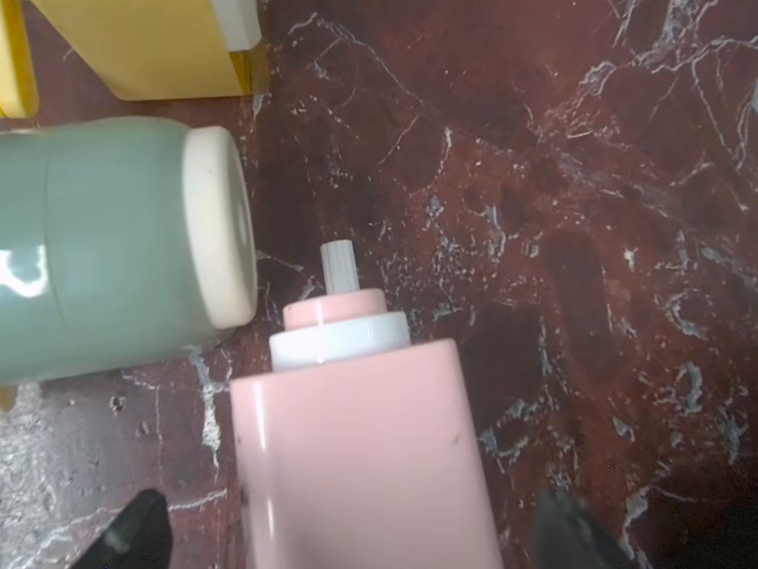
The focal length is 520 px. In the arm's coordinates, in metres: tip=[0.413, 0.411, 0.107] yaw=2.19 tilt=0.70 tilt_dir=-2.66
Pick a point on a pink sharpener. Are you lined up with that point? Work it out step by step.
Pink sharpener: pixel (366, 430)
Where the gripper would land if it went straight down: (346, 500)
Error right in the picture: about 0.004 m
Error up in the picture: about 0.012 m
Picture right, in the arm's axes = (cos(yaw), sin(yaw)) = (cos(2.19), sin(2.19)) = (-0.580, 0.814)
Picture up, in the arm's axes = (-sin(yaw), cos(yaw)) = (-0.814, -0.580)
Move = error right * picture right + error up * picture up = 0.004 * (-0.580, 0.814) + 0.012 * (-0.814, -0.580) = (-0.012, -0.004) m
Target = tip + move = (0.413, 0.411) + (-0.012, -0.004) = (0.401, 0.407) m
Distance to move = sqrt((-0.012)^2 + (-0.004)^2) = 0.013 m
Lined up (within 0.02 m)? 0.013 < 0.02, so yes
